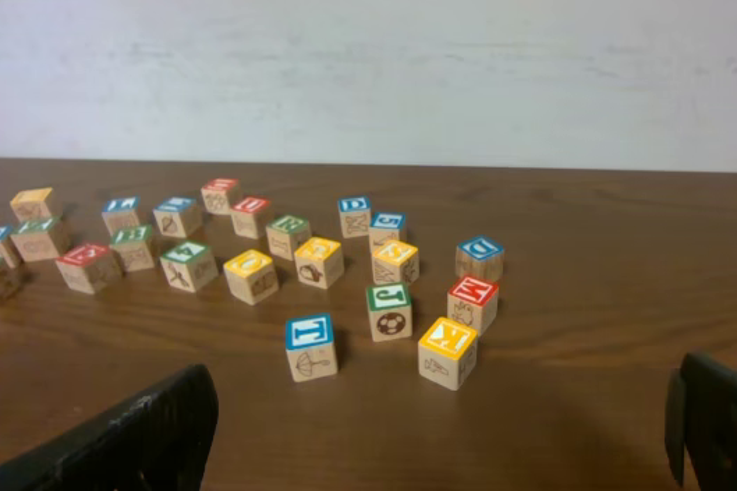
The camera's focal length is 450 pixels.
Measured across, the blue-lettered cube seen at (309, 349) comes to 3 cm.
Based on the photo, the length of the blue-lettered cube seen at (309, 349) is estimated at 4 cm.
